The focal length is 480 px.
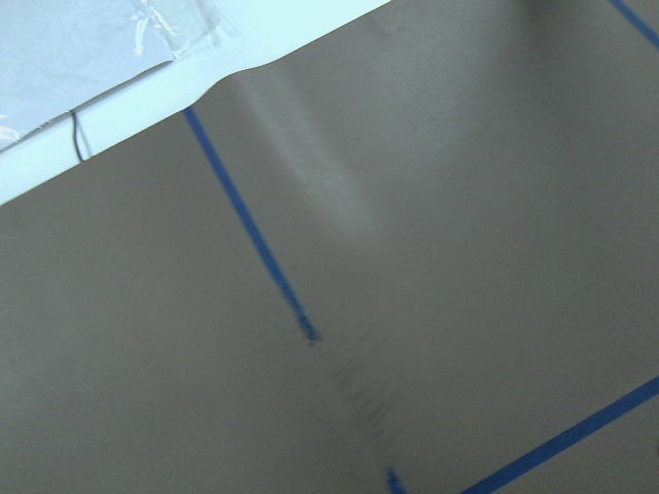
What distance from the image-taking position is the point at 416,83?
0.437 m

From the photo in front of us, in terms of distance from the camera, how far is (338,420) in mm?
361

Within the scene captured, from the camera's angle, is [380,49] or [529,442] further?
[380,49]

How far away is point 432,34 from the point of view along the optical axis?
45.1 centimetres

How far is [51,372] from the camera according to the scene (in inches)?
15.86

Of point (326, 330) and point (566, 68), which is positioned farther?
point (566, 68)

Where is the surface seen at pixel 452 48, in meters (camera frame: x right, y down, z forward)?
(0.113, -0.186, 0.443)

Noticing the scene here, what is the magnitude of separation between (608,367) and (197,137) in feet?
1.287

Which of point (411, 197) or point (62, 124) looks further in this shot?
point (62, 124)

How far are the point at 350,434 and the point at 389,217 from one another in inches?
6.87

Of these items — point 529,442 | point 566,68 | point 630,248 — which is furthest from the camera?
point 566,68

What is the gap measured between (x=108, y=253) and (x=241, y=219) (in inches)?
4.88

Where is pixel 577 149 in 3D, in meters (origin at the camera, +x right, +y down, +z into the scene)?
(0.206, -0.083, 0.398)

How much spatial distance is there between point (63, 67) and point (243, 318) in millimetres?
471

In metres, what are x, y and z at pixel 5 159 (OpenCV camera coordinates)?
(-0.410, -0.115, 0.603)

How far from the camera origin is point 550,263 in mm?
372

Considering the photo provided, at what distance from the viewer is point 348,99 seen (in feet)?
1.450

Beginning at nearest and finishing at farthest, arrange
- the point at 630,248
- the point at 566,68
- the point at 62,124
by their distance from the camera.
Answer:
the point at 630,248 < the point at 566,68 < the point at 62,124

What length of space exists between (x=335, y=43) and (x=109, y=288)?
12.14 inches

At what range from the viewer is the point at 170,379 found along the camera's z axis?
1.272 ft

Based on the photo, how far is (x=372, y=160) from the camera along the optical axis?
421 mm

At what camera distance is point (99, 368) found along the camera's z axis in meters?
0.398

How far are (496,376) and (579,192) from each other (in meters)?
0.163
